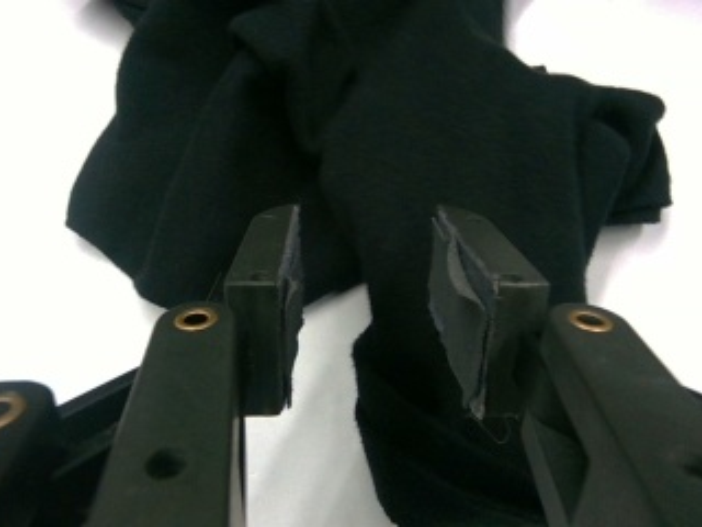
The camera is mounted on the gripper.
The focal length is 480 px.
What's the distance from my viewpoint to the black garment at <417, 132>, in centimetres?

17.2 centimetres

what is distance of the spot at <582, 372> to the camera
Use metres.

0.065 metres

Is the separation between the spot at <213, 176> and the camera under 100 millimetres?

nope

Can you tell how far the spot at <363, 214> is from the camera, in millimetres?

164 millimetres

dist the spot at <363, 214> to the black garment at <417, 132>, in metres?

0.037 metres

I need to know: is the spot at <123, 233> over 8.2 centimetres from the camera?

yep

